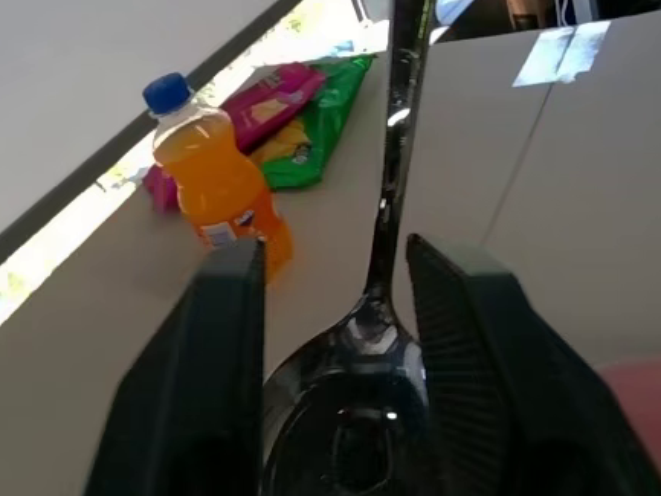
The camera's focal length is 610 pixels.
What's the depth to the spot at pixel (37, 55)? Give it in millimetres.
Approx. 655 millimetres.

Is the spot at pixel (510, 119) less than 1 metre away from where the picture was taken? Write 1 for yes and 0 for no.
1

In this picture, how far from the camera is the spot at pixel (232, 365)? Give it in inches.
Approx. 3 inches.

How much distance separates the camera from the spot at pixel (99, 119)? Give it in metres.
Approx. 0.73 metres.

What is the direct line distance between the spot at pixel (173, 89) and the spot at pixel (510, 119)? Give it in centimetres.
Approx. 27 centimetres.

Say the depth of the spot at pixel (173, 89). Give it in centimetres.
Approx. 36 centimetres.

